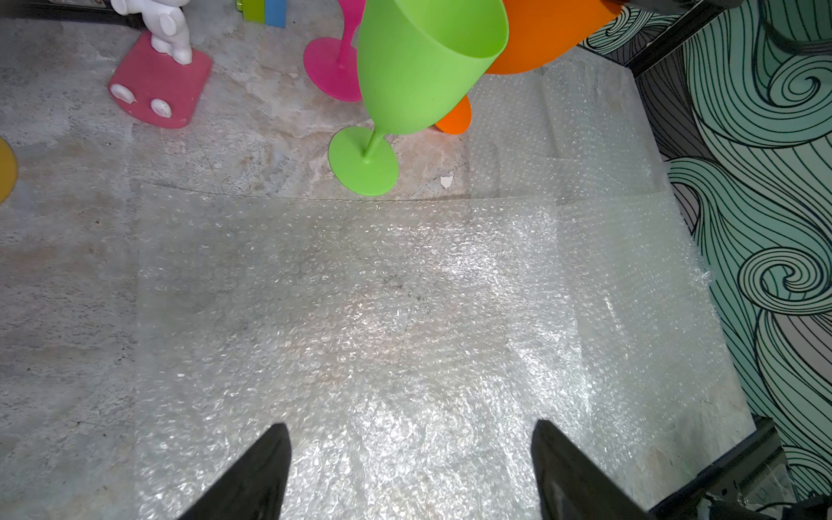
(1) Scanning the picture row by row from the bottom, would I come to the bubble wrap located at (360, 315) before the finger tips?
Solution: No.
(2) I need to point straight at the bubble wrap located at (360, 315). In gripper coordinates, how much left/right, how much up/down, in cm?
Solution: It's 4.4 cm to the left and 6.7 cm down in the gripper's frame.
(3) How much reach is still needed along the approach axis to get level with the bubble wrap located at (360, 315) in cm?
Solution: It's 15.1 cm.
